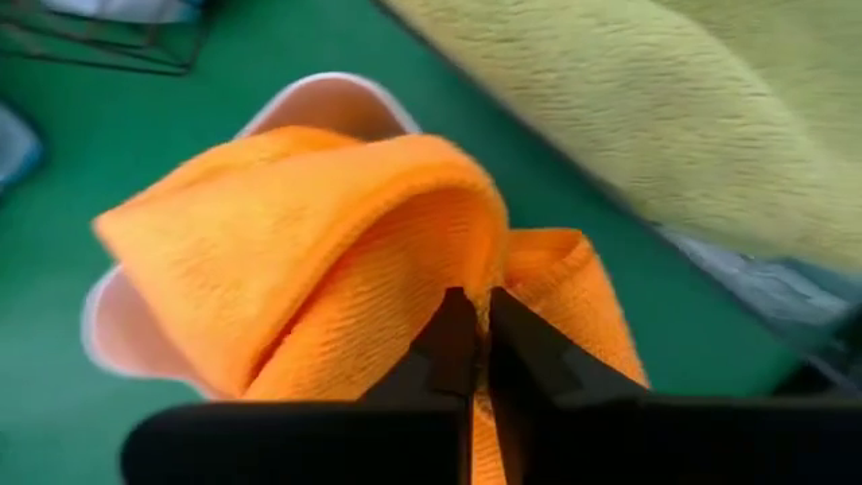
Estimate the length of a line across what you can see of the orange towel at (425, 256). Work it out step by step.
True size ≈ 12.6 cm
Endpoints: (128, 274), (590, 247)
Size in the image = √((590 − 128)² + (274 − 247)²) = 463 px
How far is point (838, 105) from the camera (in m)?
0.14
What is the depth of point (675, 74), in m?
0.12
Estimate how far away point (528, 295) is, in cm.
10.9
